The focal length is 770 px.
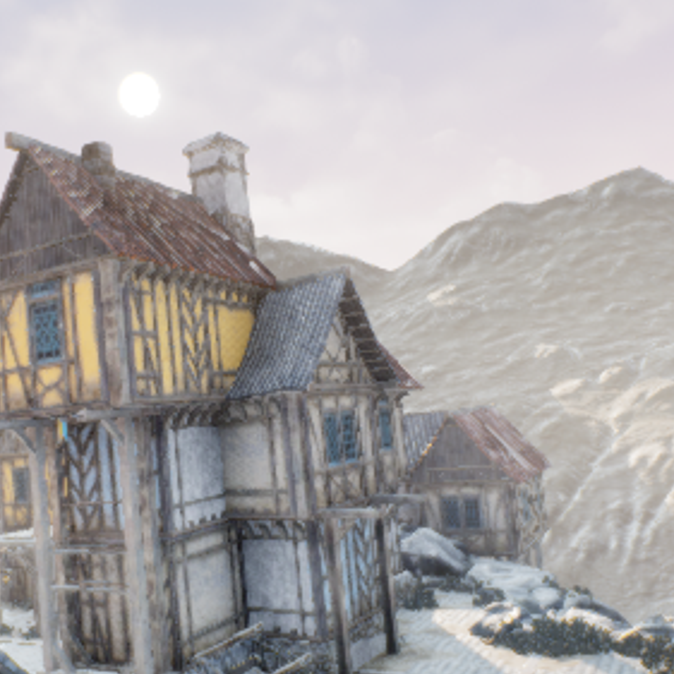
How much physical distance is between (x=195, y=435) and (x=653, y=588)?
42269 mm

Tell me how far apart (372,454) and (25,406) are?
31.0 feet

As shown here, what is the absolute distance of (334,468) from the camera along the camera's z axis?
1920 cm

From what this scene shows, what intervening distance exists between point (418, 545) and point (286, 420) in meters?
13.1

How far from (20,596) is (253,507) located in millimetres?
16057

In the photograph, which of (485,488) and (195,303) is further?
(485,488)

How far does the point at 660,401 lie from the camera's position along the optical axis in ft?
247

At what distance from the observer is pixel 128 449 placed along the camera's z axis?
52.6 ft

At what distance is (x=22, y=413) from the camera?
1604cm

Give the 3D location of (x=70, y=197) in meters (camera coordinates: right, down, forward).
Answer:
(-5.68, -2.90, 15.69)

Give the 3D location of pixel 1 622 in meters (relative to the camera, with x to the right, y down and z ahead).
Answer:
(-11.89, 10.12, 25.23)

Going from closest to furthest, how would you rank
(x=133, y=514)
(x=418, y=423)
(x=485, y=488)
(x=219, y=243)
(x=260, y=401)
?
(x=133, y=514) → (x=260, y=401) → (x=219, y=243) → (x=485, y=488) → (x=418, y=423)

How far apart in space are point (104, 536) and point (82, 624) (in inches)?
91.9

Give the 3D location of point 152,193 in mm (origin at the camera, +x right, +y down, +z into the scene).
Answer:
(-4953, -3725, 19837)

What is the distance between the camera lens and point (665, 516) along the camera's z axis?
56.5m

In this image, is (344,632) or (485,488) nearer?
(344,632)

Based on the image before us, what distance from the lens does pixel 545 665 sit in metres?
18.7

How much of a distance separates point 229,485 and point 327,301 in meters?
5.24

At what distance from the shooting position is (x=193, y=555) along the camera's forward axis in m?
17.3

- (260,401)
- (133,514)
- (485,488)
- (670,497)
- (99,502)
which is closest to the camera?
(133,514)

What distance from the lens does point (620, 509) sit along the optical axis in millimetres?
58542

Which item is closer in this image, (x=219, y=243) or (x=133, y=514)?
(x=133, y=514)

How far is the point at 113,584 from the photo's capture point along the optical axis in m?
16.8
